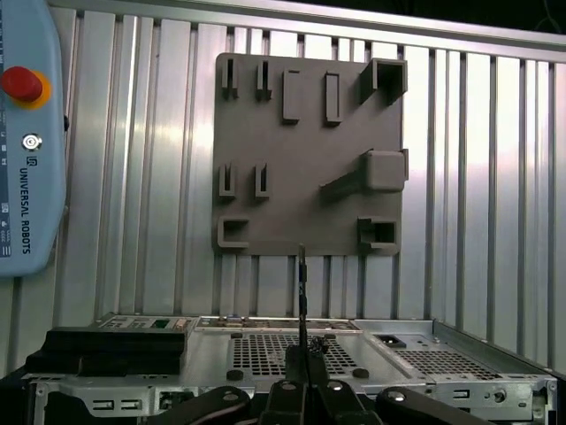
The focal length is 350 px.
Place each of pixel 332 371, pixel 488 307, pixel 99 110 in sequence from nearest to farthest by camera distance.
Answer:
pixel 332 371, pixel 99 110, pixel 488 307

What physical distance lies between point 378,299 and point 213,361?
8.46 inches

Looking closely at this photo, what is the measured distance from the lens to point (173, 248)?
1.207ft

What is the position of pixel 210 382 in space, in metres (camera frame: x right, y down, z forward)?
(-0.043, 0.099, 0.207)

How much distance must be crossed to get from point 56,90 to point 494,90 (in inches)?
19.03

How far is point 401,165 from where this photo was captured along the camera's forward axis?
24.9 cm

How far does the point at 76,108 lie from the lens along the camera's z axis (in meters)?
0.360

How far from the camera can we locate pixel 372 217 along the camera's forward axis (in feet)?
1.169

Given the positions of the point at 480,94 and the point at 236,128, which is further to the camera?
the point at 480,94

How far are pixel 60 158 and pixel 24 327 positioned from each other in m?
0.171

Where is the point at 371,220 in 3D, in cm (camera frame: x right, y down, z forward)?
(8.8, 0.5, 34.8)

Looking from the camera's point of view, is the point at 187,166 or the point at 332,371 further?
the point at 187,166

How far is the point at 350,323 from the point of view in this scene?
366mm

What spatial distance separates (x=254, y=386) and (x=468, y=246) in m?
0.315

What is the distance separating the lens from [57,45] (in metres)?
0.332

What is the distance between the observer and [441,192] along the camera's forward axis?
0.405m

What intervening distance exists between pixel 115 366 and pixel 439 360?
25.4 centimetres

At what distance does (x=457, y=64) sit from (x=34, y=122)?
0.462 m

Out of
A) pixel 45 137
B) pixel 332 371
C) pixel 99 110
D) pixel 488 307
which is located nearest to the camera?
pixel 332 371

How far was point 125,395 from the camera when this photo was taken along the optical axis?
0.195m

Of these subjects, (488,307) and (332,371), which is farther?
(488,307)

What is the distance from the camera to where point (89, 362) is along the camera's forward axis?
0.212 m

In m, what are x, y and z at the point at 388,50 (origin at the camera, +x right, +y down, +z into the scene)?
(0.124, -0.194, 0.407)
